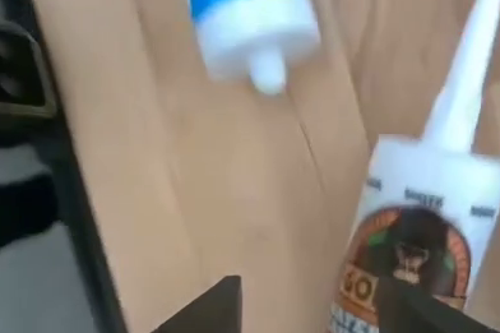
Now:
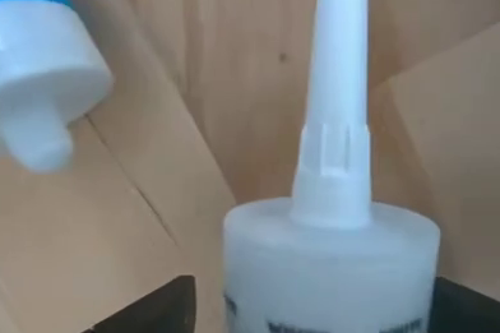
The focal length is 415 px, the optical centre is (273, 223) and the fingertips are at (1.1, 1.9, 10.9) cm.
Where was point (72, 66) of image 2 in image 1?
[307, 31]
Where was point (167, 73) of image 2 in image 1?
[345, 58]
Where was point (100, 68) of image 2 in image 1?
[316, 36]
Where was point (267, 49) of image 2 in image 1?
[414, 50]
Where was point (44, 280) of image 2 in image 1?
[211, 182]
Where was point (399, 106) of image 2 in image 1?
[496, 105]
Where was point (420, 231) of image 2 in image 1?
out of view
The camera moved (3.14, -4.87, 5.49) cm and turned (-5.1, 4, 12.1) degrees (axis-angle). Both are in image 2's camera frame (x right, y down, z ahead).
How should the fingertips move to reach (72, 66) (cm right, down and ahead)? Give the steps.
In image 1: (307, 31)
Lens distortion: small
Without the rotation = (307, 31) rotated by (5.1, -4, -12.1) degrees = (232, -16)
Shift in x = 232 - 72 = 160 px
Pixels from centre = 232 - 273 = -41 px
Depth = (focal length * move right - pixels from centre * move ahead) / shift = (415 * 3.14 - (-41) * 5.49) / 160 = (1303.1 - (-225.09)) / 160 = 1528.19 / 160 = 9.6 cm
Right of the camera = (x - centre x) * depth / focal length = (72 - 273) * 9.6 / 415 = -4.6 cm
Down from the camera = (y - centre y) * depth / focal length = (66 - 223) * 9.6 / 415 = -3.6 cm
Offset = (right, down, depth) - fingertips = (-4.6, -3.6, 9.6) - (1.1, 1.9, 10.9) = (-5.7, -5.5, -1.3) cm
Between the fingers? no
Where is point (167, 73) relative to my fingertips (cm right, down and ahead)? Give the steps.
In image 1: (345, 58)
Lens distortion: small
Without the rotation = (345, 58) rotated by (5.1, -4, -12.1) degrees = (277, 6)
Shift in x = 277 - 167 = 110 px
Pixels from centre = 277 - 273 = 4 px
Depth = (focal length * move right - pixels from centre * move ahead) / shift = (415 * 3.14 - 4 * 5.49) / 110 = (1303.1 - 21.96) / 110 = 1281.14 / 110 = 11.6 cm
Right of the camera = (x - centre x) * depth / focal length = (167 - 273) * 11.6 / 415 = -3.0 cm
Down from the camera = (y - centre y) * depth / focal length = (73 - 223) * 11.6 / 415 = -4.2 cm
Offset = (right, down, depth) - fingertips = (-3.0, -4.2, 11.6) - (1.1, 1.9, 10.9) = (-4.1, -6.1, 0.7) cm
Between the fingers? no
